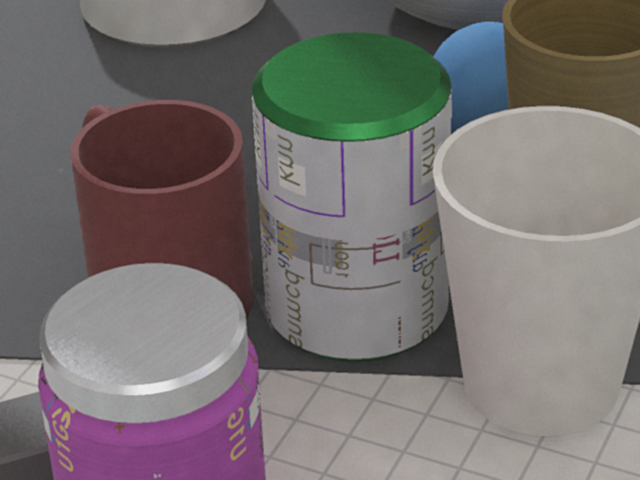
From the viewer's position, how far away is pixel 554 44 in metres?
0.697

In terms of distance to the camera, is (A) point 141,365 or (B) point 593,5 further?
(B) point 593,5

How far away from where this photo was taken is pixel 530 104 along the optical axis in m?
0.659

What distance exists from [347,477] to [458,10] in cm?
29.4

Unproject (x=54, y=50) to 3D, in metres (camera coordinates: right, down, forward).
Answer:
(-0.136, -0.097, 0.878)

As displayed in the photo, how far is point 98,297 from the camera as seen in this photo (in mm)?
545

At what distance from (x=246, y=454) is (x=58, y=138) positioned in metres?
0.307

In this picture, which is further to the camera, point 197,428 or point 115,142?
point 115,142

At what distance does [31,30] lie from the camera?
0.896 m

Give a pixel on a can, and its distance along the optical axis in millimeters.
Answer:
[352, 193], 620 millimeters

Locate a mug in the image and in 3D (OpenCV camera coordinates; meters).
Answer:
(169, 215), at (-0.056, -0.009, 0.641)

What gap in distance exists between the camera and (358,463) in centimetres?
62.8

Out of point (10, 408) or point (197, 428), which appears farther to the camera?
point (10, 408)

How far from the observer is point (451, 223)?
0.591m

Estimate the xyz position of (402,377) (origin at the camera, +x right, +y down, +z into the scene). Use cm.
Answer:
(3.2, 5.3, 66.6)

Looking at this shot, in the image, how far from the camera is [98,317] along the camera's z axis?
1.760 ft

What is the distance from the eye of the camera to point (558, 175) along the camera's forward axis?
64.4cm

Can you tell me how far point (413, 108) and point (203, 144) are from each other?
0.112 metres

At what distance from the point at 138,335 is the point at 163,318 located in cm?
1.1
